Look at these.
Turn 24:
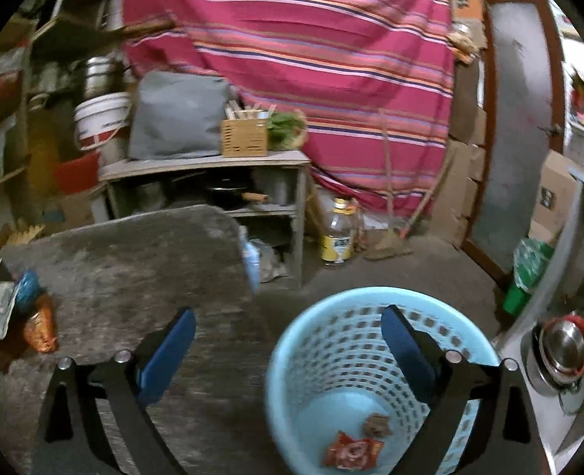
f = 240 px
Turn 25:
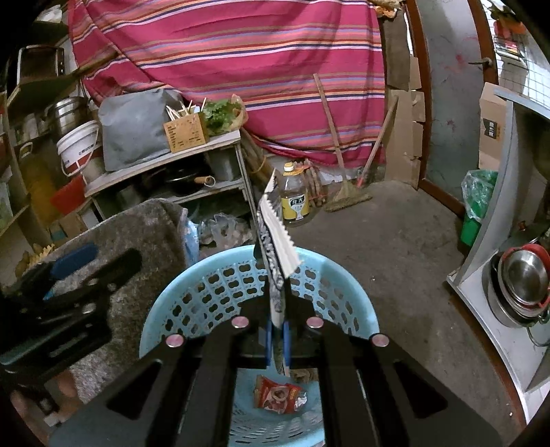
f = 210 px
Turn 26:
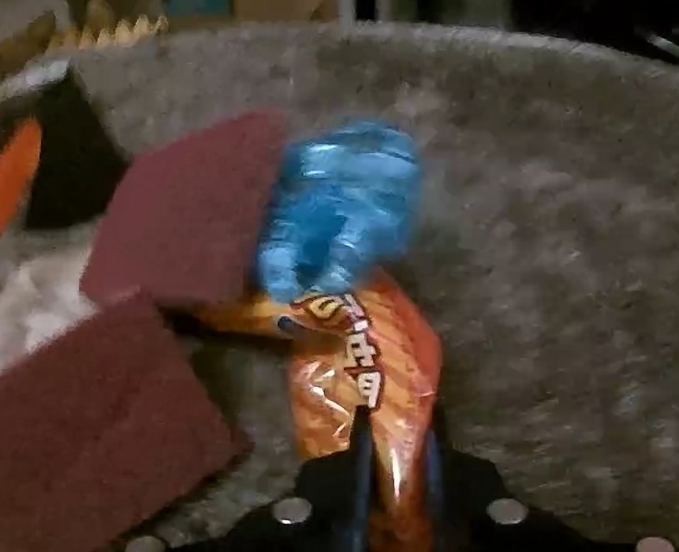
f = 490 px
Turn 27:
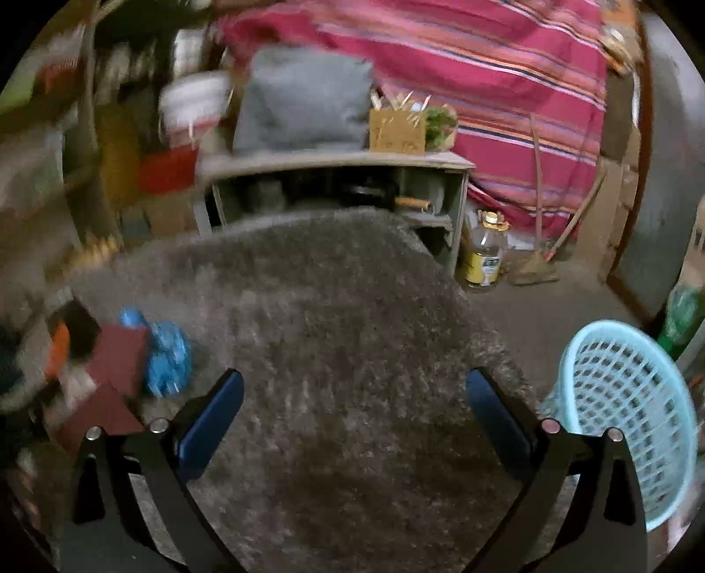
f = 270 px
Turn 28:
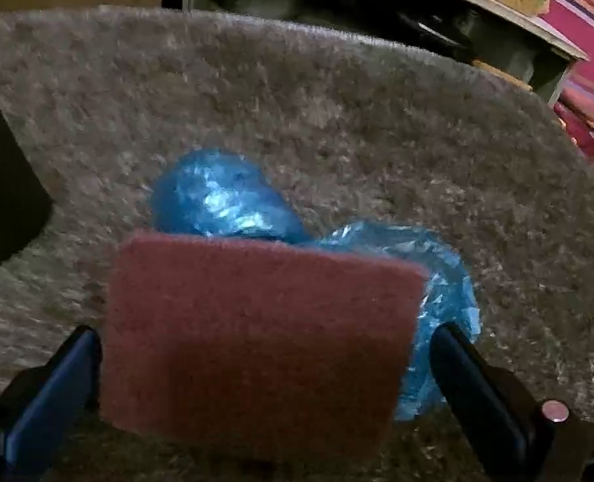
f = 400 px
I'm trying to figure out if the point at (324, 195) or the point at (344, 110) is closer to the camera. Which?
the point at (324, 195)
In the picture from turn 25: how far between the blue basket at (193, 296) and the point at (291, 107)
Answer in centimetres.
~113.1cm
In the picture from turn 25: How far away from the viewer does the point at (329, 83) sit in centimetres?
~101.7cm
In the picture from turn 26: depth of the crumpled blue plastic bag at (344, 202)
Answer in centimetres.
~13.8cm
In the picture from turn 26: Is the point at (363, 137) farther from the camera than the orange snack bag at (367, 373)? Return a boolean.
true
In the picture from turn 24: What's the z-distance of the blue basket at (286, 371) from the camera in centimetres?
~17.8cm
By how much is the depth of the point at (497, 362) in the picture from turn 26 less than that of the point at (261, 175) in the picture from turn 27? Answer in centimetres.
62.9cm
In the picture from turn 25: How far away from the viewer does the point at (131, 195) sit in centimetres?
~84.5cm
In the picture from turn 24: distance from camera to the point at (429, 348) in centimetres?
~7.1cm
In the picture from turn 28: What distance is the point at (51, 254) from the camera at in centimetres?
~13.3cm
